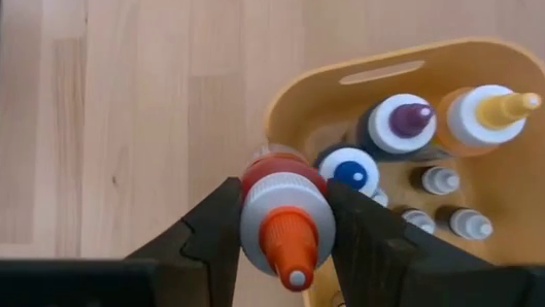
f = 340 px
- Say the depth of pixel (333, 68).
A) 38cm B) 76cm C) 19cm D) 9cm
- C)
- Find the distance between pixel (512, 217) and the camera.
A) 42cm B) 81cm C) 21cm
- C)
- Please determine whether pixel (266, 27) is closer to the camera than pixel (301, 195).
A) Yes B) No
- B)
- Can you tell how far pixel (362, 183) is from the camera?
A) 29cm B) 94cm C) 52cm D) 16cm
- D)
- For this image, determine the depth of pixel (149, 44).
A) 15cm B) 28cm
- B)
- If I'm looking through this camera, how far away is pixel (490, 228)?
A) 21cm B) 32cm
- A)
